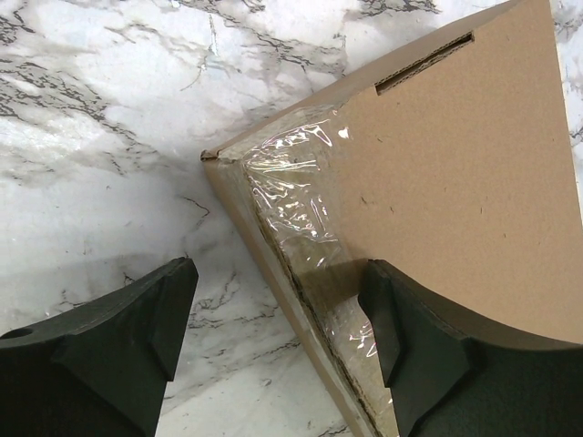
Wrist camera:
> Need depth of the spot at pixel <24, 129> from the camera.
About 5.4 inches
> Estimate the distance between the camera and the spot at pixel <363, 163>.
About 5.4 inches
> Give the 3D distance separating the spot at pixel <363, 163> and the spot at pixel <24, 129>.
About 5.2 inches
